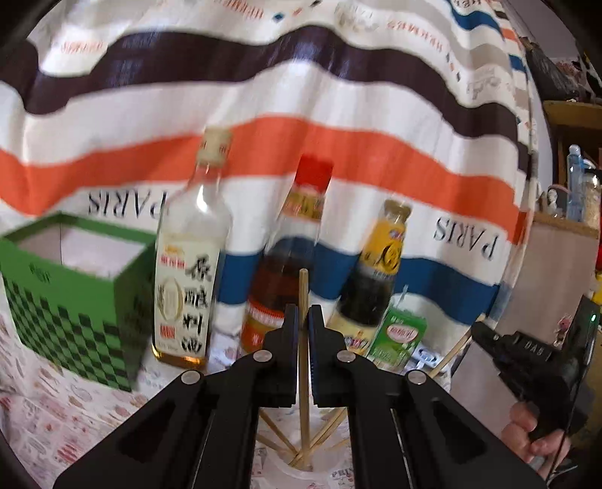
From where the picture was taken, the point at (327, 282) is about 10.6 inches away.
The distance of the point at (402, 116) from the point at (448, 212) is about 6.6 inches.
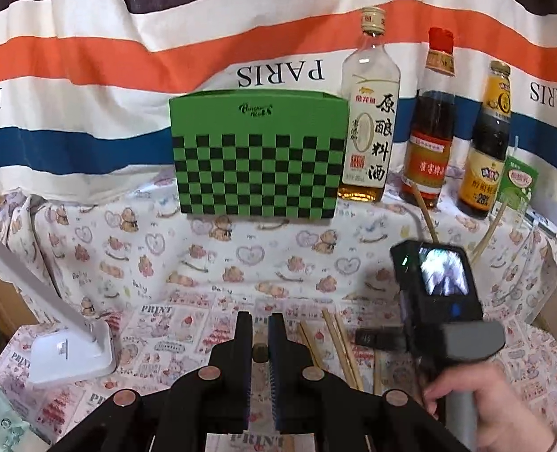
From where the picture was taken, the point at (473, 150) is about 12.4 inches away.
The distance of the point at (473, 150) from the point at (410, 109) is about 4.7 inches.
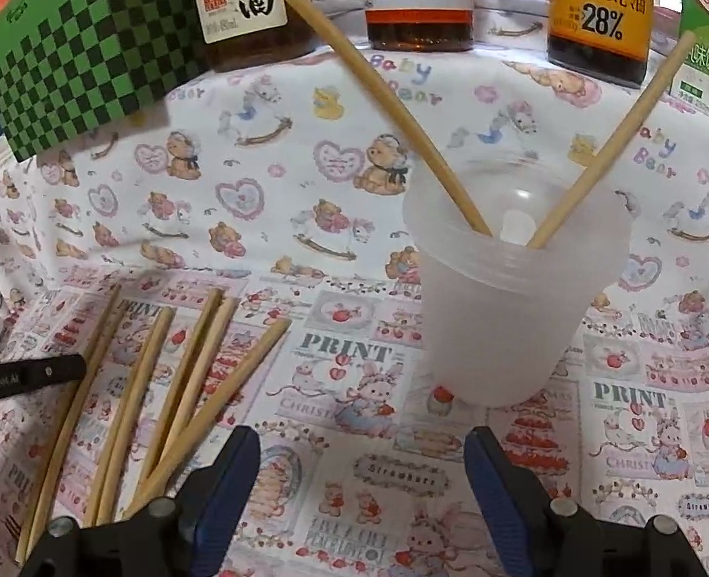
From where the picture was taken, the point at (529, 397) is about 6.8 inches away.
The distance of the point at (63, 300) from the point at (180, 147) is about 8.5 inches.
